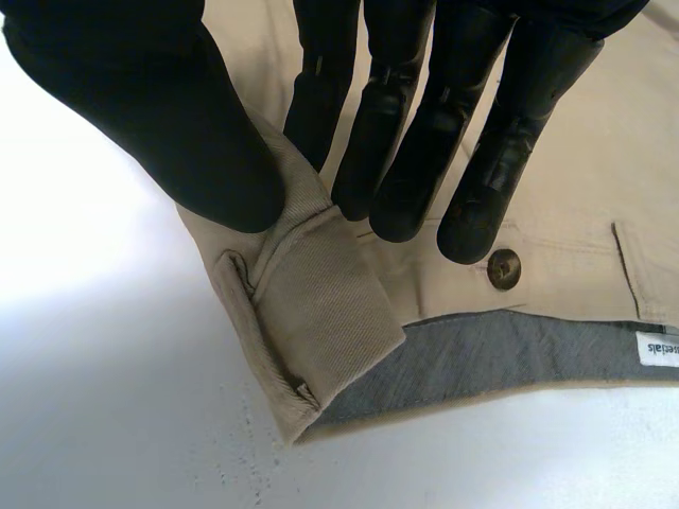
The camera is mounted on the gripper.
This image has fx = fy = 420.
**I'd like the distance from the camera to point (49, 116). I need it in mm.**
161 mm

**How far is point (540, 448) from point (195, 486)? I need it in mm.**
137 mm

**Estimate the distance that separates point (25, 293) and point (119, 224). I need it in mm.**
37 mm

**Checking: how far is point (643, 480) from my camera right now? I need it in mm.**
184 mm

